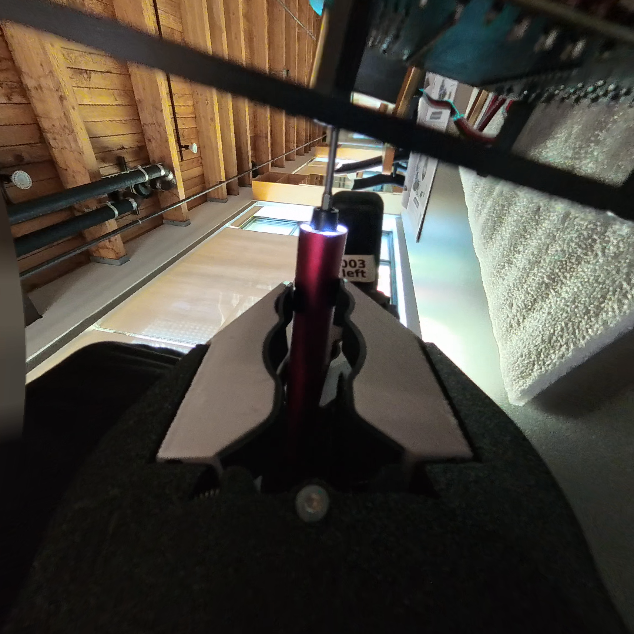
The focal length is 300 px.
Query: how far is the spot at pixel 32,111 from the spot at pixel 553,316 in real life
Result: Approximately 351.4 centimeters
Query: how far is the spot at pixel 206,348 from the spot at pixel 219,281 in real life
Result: Approximately 306.6 centimeters
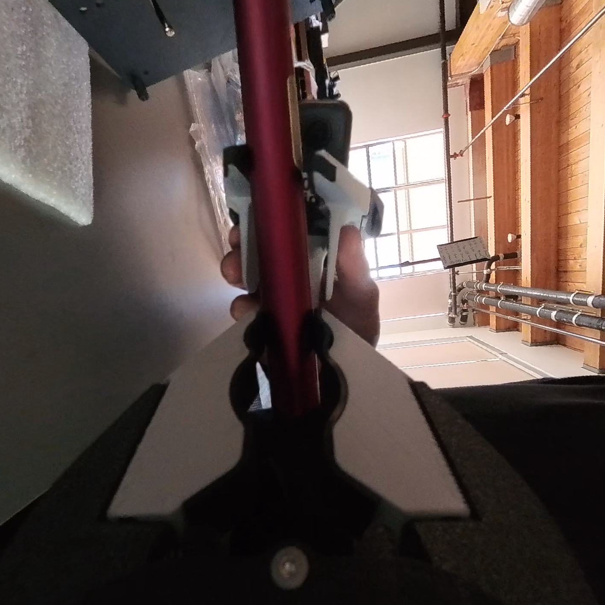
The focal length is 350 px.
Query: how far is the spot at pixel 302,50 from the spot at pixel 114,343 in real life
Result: Approximately 255.5 centimeters
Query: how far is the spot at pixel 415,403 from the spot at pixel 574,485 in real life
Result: Approximately 17.6 centimeters
